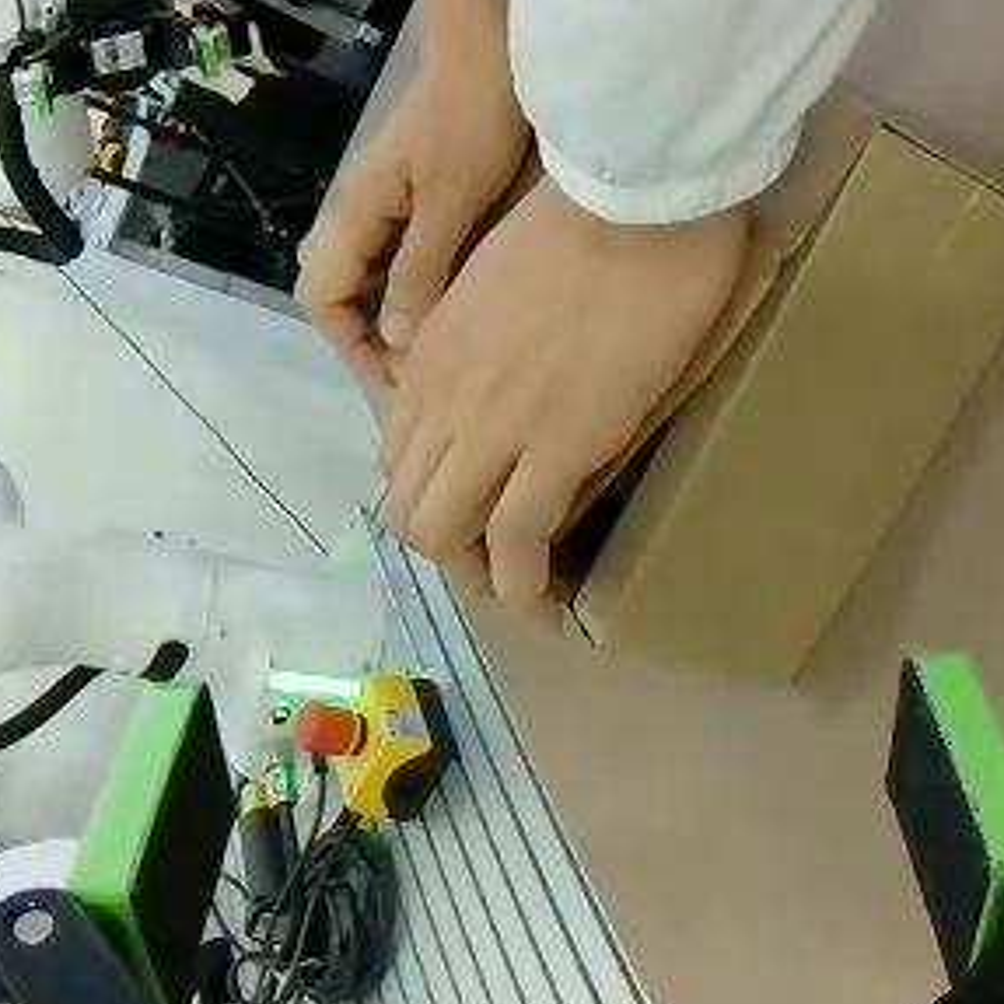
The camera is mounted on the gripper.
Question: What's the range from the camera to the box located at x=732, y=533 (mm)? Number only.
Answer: 384

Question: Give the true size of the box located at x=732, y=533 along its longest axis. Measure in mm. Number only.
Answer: 178

